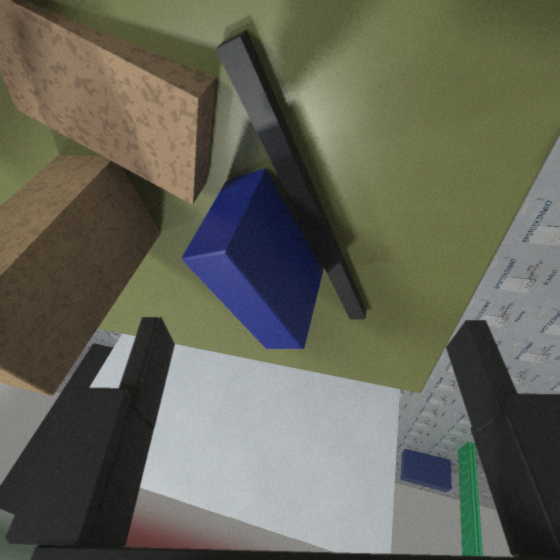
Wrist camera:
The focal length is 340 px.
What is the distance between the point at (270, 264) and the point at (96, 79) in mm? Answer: 107mm
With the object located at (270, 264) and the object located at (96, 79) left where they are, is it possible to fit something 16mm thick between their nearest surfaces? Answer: no
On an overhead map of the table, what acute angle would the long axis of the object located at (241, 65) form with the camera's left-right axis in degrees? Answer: 65 degrees
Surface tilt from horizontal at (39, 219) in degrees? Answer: 90 degrees
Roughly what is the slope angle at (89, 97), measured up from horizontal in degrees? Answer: 10 degrees
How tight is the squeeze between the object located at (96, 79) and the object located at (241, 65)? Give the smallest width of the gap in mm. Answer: 10mm
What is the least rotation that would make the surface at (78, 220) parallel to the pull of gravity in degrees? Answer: 0 degrees
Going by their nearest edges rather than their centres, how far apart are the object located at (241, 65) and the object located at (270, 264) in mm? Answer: 5mm
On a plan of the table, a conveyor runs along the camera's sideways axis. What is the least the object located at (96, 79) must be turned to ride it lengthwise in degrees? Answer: 15 degrees
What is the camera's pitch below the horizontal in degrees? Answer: 36 degrees
